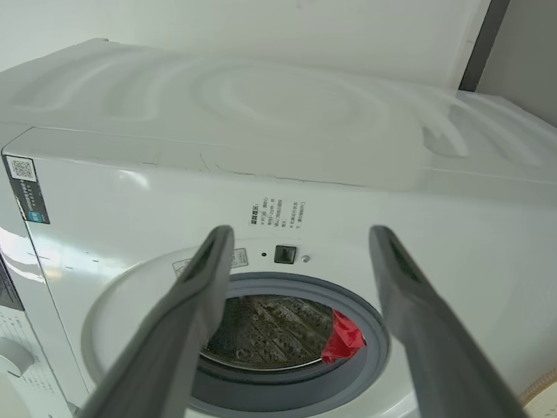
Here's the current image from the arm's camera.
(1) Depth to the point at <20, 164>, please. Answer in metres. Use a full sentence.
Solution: The z-distance from the camera to the point at <20, 164> is 0.289 metres.
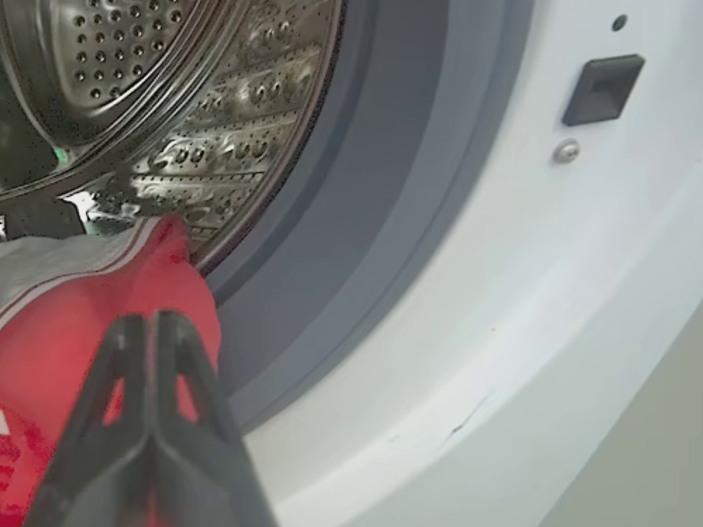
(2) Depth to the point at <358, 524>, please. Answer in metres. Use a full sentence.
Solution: The z-distance from the camera to the point at <358, 524> is 0.350 metres.
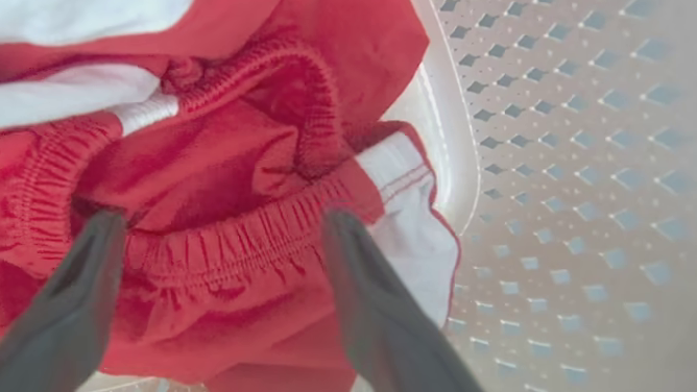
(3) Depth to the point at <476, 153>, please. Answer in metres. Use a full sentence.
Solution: The z-distance from the camera to the point at <476, 153> is 0.276 metres.
